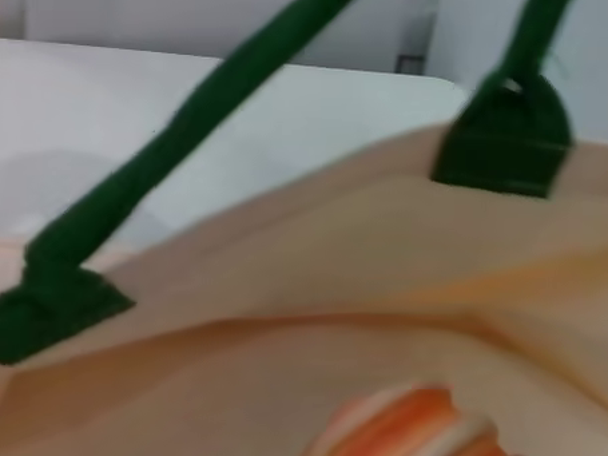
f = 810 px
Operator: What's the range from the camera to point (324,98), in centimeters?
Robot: 73.6
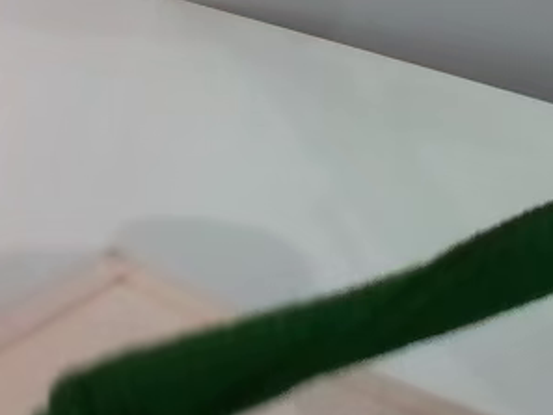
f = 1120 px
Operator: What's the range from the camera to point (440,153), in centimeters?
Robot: 61.8
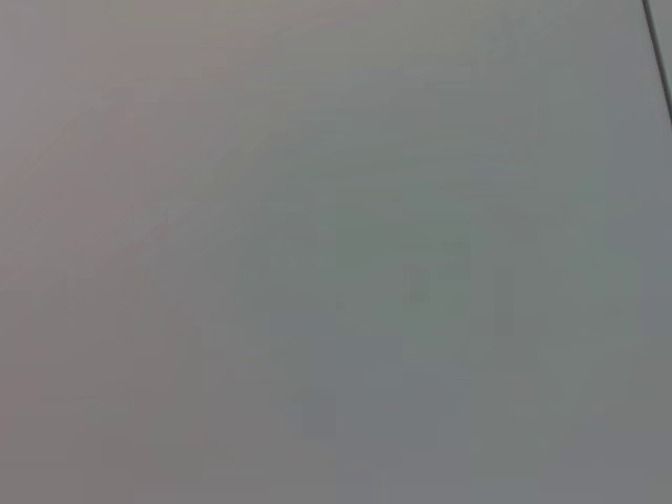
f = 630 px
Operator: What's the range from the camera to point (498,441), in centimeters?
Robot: 31.1
